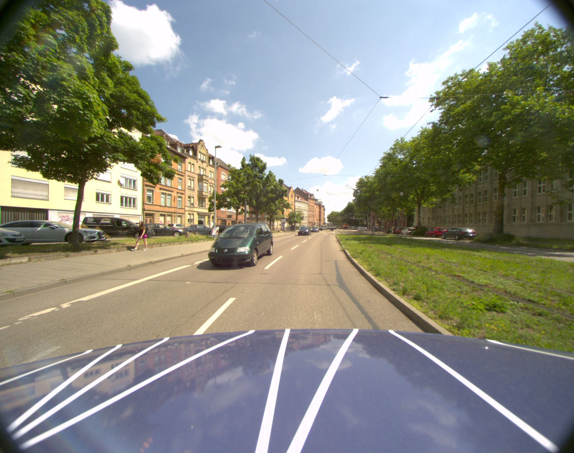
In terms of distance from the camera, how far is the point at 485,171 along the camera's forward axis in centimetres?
3333

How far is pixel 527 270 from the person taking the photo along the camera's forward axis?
6.53m

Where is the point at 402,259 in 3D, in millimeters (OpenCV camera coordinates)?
(4937, 1329, 8728)

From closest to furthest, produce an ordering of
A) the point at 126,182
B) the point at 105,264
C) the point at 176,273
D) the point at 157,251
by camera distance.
the point at 176,273 → the point at 105,264 → the point at 157,251 → the point at 126,182

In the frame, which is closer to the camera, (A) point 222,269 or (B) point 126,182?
(A) point 222,269

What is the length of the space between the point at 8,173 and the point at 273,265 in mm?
26028

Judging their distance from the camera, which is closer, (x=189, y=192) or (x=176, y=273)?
(x=176, y=273)

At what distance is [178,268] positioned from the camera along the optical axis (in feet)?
27.4

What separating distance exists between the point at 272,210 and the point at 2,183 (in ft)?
96.6

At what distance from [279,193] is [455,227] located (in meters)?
36.9

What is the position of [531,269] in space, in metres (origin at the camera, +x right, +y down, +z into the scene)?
(8.41, 1.39, 6.96)

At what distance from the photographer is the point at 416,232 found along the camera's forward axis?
34.6 m

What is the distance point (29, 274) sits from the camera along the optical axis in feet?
20.4

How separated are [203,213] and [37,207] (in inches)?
1016

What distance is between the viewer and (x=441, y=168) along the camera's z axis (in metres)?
18.5

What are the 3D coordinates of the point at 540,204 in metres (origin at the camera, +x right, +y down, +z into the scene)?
(30.56, -2.95, 24.40)

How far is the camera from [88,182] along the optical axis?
32.6ft

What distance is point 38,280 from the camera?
5.79m

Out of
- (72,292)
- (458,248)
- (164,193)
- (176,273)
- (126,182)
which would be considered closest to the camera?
(72,292)

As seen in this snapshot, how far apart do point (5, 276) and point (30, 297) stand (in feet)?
7.81

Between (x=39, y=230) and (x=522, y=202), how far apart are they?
1873 inches

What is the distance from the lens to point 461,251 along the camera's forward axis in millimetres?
11485
